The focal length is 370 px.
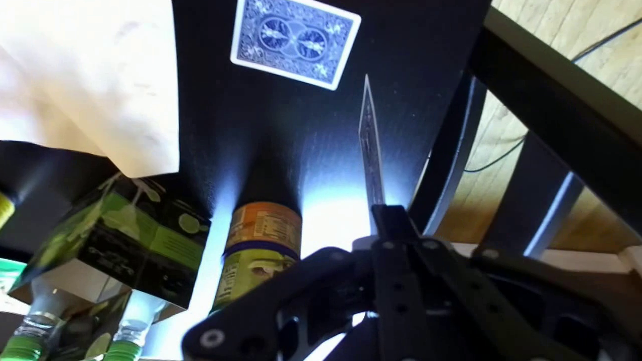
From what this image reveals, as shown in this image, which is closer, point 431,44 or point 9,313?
point 431,44

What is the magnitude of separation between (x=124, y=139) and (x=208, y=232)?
13.8 cm

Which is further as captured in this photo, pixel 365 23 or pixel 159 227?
pixel 159 227

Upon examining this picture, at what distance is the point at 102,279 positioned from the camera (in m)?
0.327

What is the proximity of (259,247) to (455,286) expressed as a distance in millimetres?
301

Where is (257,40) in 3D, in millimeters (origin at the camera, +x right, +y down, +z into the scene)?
(-50, -111, 294)

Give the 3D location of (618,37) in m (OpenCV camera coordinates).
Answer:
(0.871, -0.419, 1.083)

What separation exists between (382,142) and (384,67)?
0.265 feet

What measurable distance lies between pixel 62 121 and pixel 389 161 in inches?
12.38

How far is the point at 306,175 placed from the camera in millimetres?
398

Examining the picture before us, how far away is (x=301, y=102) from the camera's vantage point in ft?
1.099

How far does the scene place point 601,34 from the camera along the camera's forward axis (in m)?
1.066

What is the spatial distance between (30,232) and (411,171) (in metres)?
0.470

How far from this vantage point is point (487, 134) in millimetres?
1373

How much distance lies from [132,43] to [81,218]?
0.183 metres

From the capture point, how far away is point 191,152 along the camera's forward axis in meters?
0.375

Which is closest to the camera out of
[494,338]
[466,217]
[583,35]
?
[494,338]

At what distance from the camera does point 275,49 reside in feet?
0.985

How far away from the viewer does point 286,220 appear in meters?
0.413

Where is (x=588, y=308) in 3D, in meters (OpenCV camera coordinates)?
(0.069, 0.033, 0.095)

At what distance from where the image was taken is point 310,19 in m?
0.283

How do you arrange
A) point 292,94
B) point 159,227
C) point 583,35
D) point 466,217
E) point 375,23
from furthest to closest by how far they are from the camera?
point 466,217, point 583,35, point 159,227, point 292,94, point 375,23

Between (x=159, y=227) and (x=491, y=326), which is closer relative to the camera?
(x=491, y=326)
